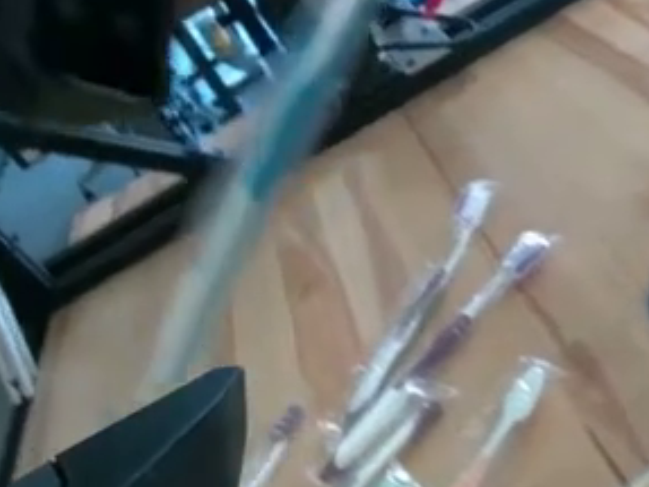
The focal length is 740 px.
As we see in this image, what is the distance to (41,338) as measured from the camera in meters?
0.69

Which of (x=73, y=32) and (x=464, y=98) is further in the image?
(x=464, y=98)

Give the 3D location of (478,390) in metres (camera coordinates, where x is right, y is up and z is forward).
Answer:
(0.081, -0.077, 0.376)

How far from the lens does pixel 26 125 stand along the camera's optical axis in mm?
632

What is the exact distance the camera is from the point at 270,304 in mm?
538

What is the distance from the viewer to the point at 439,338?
1.376ft

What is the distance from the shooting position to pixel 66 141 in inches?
25.26

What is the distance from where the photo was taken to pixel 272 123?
15.1 centimetres

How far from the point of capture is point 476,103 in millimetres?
598

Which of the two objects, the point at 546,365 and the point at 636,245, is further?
the point at 636,245

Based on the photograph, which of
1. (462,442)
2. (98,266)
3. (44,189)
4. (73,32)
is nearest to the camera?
(73,32)

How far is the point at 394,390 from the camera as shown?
405mm

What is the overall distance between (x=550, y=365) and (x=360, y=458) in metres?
0.11

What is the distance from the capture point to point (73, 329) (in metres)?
0.67

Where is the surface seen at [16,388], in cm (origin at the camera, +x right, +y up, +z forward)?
(-25.0, -12.0, 62.7)

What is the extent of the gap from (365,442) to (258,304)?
0.604 ft

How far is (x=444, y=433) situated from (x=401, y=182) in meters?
0.25

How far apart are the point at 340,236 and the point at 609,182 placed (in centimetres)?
20.2

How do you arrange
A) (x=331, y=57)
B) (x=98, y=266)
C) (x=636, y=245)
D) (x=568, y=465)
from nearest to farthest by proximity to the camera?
(x=331, y=57) → (x=568, y=465) → (x=636, y=245) → (x=98, y=266)

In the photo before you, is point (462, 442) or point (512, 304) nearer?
point (462, 442)

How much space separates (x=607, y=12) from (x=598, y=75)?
0.10 metres

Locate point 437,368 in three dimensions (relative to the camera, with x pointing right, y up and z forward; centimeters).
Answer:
(6.4, -6.9, 40.4)

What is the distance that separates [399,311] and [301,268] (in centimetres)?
11.5
